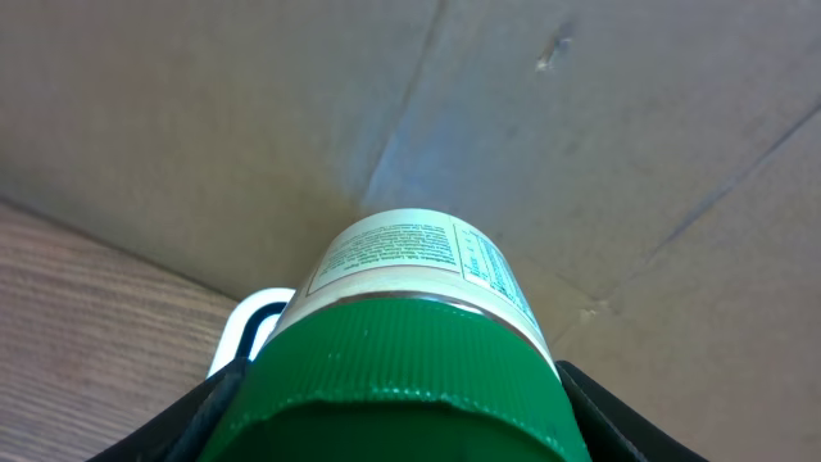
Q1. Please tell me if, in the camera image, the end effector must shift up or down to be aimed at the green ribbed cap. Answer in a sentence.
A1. To point right at the green ribbed cap, the image-frame shift for the gripper is up.

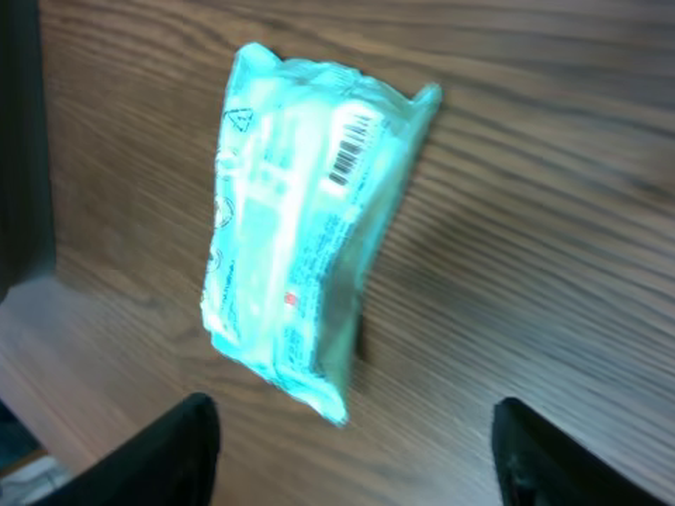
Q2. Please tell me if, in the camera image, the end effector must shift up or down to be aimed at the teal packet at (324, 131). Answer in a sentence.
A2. To point right at the teal packet, the image-frame shift for the gripper is up.

